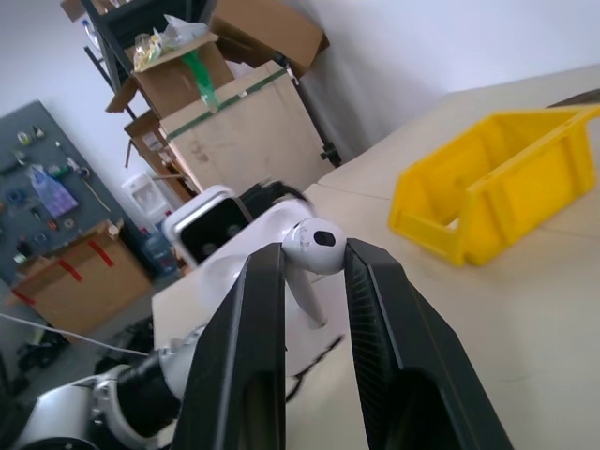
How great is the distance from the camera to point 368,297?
0.07m

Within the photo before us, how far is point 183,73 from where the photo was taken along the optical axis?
97.9cm

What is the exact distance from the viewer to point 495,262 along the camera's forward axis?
342 millimetres

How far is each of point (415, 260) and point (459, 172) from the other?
12.2 cm

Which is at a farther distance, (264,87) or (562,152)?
(264,87)

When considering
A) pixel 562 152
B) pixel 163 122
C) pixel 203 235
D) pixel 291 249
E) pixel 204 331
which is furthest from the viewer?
pixel 163 122

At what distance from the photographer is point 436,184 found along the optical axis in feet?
1.40

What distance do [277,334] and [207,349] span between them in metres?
0.01

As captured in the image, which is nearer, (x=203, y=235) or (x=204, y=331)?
(x=204, y=331)

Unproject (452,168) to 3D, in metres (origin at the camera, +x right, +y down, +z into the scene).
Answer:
(0.186, -0.065, 0.428)

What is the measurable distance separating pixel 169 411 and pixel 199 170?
2.613 feet

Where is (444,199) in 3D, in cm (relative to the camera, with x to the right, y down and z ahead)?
(17.9, -2.9, 43.3)

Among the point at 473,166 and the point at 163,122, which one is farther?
the point at 163,122

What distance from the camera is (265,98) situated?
3.382ft

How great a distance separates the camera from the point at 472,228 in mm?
324

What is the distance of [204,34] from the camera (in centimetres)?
95.9

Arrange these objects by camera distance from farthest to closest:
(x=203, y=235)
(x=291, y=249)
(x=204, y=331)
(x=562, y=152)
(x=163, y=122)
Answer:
(x=163, y=122) > (x=562, y=152) > (x=203, y=235) > (x=291, y=249) > (x=204, y=331)

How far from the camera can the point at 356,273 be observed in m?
0.09

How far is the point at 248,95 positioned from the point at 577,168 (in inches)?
32.71

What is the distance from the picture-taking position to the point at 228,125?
39.54 inches

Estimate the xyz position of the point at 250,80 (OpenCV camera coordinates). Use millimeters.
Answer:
(-116, -393, 1006)

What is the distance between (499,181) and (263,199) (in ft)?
0.69

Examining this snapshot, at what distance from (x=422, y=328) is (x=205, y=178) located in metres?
0.99
